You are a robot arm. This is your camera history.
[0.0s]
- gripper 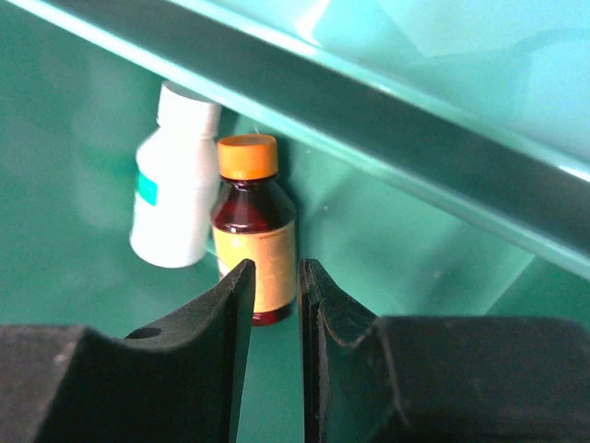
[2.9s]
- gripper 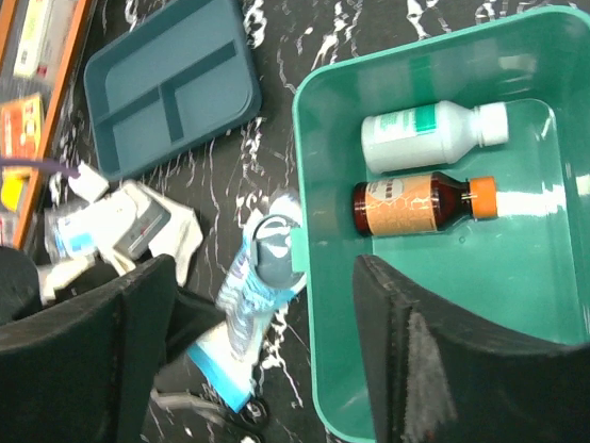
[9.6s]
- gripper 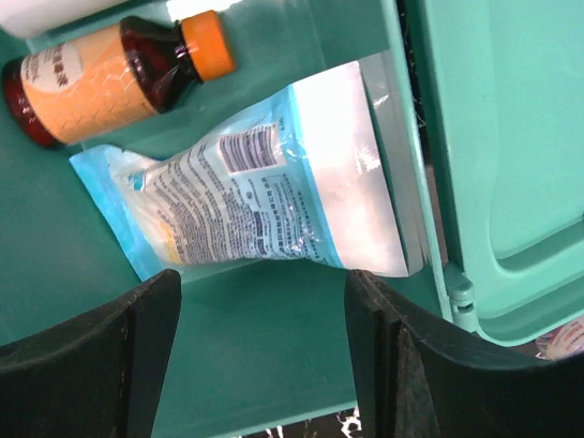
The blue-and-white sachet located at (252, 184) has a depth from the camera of 18.9 centimetres.
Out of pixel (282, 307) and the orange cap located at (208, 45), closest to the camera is the orange cap located at (208, 45).
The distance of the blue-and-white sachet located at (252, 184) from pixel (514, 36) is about 11.4 centimetres.
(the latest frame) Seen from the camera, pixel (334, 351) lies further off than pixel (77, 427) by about 11.2 centimetres.
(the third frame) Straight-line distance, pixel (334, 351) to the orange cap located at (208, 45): 14.6 centimetres.
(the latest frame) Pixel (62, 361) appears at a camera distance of 6.8 centimetres.
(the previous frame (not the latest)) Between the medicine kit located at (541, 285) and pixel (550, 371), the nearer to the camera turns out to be pixel (550, 371).
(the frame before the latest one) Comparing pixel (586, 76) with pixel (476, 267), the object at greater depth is pixel (476, 267).
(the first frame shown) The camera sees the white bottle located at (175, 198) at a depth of 18.9 centimetres.
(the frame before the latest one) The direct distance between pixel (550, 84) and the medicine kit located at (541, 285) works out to 13.7 centimetres.
